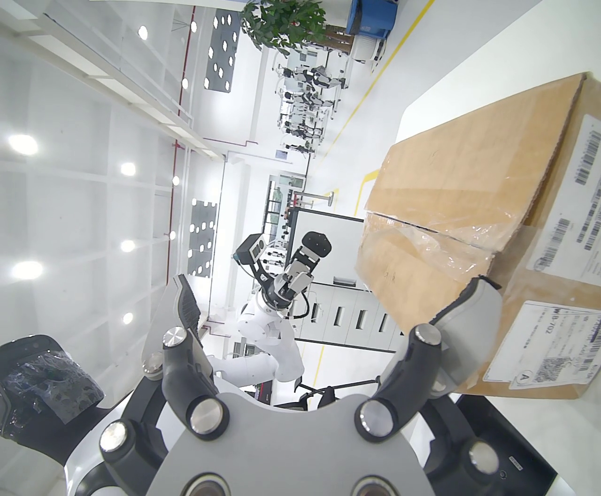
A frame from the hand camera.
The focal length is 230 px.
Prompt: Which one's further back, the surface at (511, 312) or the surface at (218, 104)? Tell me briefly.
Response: The surface at (218, 104), by depth.

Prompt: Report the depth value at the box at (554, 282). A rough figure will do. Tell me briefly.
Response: Somewhere near 15 centimeters.

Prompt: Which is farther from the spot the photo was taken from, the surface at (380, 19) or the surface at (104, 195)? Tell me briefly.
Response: That would be the surface at (104, 195).

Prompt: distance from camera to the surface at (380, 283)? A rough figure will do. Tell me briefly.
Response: Estimated at 34 centimeters.

